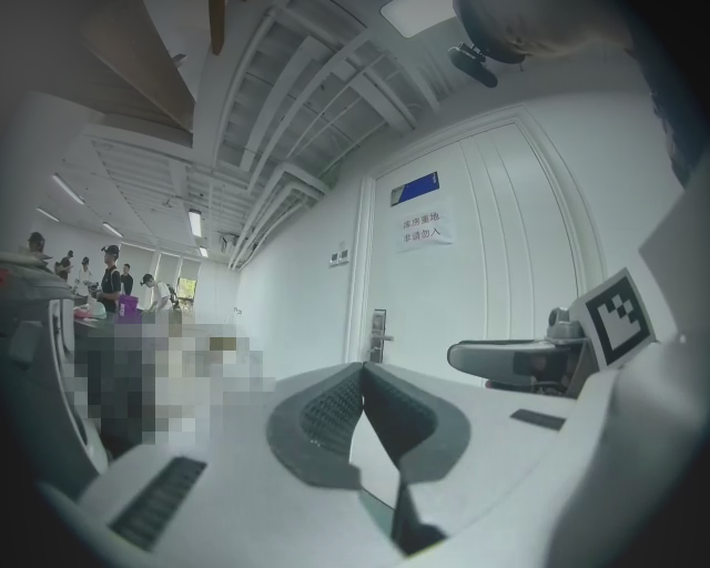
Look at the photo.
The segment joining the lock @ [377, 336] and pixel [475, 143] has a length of 1.1 metres.
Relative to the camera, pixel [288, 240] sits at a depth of 2.0 metres.
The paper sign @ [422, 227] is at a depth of 0.7 metres.
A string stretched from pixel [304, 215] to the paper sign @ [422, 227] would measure 1.5 metres.
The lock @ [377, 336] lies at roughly 0.8 metres from the camera.
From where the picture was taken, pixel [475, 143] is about 0.6 metres away.
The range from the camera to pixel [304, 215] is 1.8 metres.
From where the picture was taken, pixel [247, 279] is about 3.8 metres away.
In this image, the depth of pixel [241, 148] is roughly 1.2 metres.
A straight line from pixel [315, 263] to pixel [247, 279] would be 3.4 metres long.
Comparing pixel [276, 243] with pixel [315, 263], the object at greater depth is pixel [276, 243].
